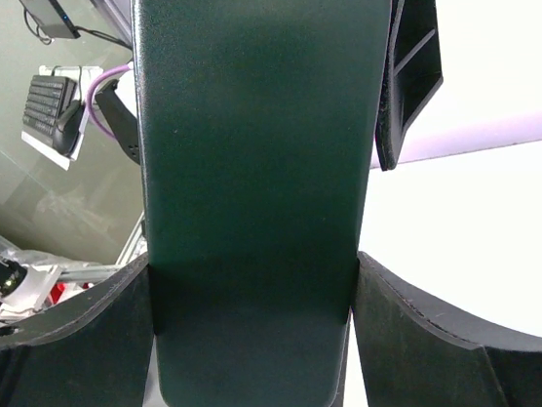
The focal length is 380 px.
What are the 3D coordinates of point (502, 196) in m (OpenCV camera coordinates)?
(0.382, -0.011, 0.637)

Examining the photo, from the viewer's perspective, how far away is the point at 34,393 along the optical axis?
61mm

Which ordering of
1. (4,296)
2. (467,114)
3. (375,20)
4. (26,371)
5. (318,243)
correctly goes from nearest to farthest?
(26,371), (375,20), (318,243), (467,114), (4,296)

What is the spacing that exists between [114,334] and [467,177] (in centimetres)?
72.2

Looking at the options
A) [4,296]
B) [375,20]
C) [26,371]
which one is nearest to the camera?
[26,371]

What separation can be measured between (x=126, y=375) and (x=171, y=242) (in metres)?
0.043

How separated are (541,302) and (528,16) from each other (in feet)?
1.366

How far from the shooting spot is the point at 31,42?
123.9 cm

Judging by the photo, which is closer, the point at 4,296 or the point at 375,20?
the point at 375,20

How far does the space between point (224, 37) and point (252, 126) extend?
2.6 cm

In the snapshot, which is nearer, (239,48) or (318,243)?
(239,48)

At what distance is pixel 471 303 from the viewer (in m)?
0.546

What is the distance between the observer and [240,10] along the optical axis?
106 millimetres

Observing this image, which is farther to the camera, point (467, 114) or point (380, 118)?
point (467, 114)

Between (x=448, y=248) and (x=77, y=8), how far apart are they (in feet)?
2.793

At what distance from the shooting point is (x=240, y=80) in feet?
0.367

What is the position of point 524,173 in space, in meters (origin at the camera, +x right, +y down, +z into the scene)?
(0.425, -0.050, 0.647)

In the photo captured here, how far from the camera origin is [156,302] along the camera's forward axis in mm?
133

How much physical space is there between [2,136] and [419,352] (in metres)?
1.952

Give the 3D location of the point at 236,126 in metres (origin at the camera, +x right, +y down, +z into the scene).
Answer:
(-0.011, -0.023, 0.116)

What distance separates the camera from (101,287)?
0.328 ft

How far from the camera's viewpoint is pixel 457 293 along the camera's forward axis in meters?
0.562

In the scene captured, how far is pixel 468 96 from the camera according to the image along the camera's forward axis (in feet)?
2.267
